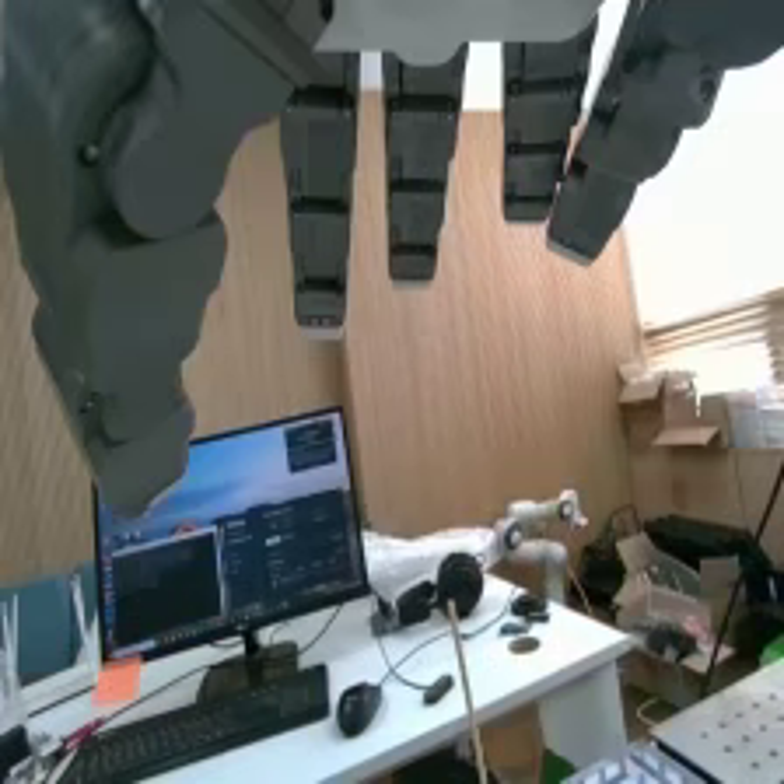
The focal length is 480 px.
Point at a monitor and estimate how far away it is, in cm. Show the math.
Location: (264, 526)
Endpoints: (100, 566), (356, 507)
Apparent size = √((356 − 100)² + (566 − 507)²) = 263 px
Real size ≈ 53.5 cm
Distance = focal length × real size / apparent size = 480 × 53.5 / 263 = 97.6 cm
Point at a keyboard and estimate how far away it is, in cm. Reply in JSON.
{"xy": [166, 740], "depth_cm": 81.3}
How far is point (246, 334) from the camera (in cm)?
275.3
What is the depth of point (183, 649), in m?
0.976
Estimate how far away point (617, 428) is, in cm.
338.4
